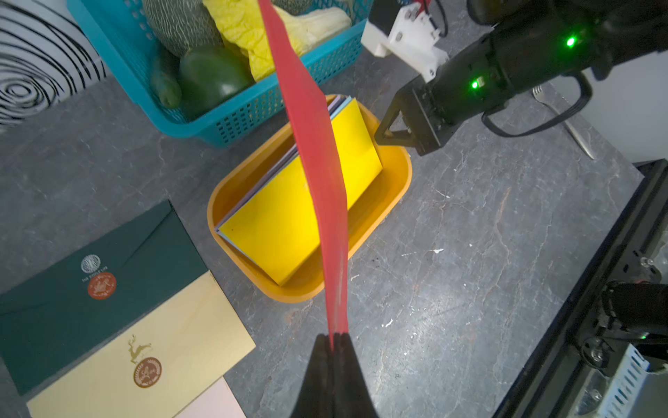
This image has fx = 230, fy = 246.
the spot at (111, 323) depth from viewpoint = 11 in
range the spot at (389, 51) to the fork seen at (578, 139) = 18 in
the spot at (387, 52) / the spot at (549, 33) distance = 5 in
the fork seen at (578, 139) depth from viewpoint = 17 in
camera-to-spot at (79, 254) distance = 11 in
the spot at (389, 51) camera range = 10 in
estimated depth of the spot at (245, 250) = 11 in
the spot at (356, 94) farther than the spot at (387, 52) by = 6 in
